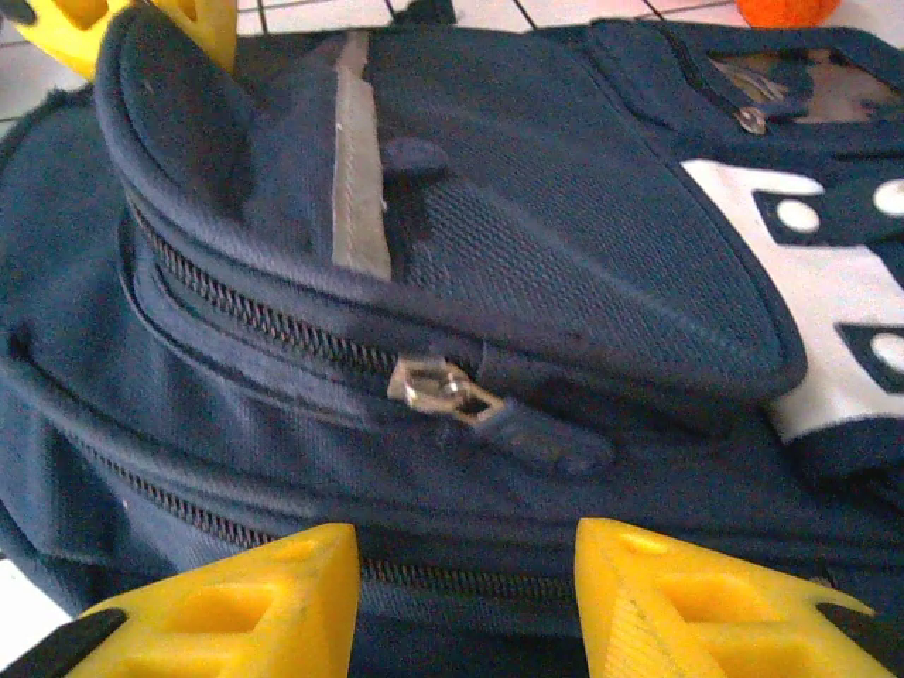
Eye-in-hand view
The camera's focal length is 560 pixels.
- Determine whether the bag at (189, 417) must move left or right to become horizontally centred in the image.
a: right b: left
- a: right
- If the gripper's fingertips can travel only 4 cm, is the metal zip slider at (544, 441) within reach?
a: Yes b: No
- a: Yes
